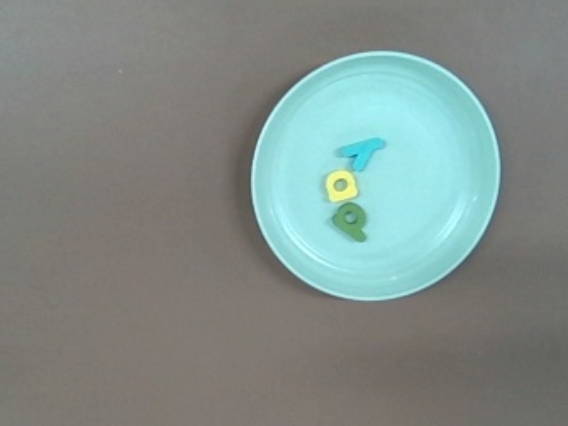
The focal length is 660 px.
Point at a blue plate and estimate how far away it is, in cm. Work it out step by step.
Position in the image: (387, 241)
Edges: (286, 266), (465, 86)
Span in pixels = sqrt((465 - 286)^2 + (266 - 86)^2) = 254 px
Physical span: about 19.8 cm
Distance = focal length * physical span / span in pixels = 660 * 19.8 / 254 = 51.4 cm
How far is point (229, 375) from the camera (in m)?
0.596
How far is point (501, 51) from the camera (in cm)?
52.1
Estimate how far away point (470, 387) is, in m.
0.595
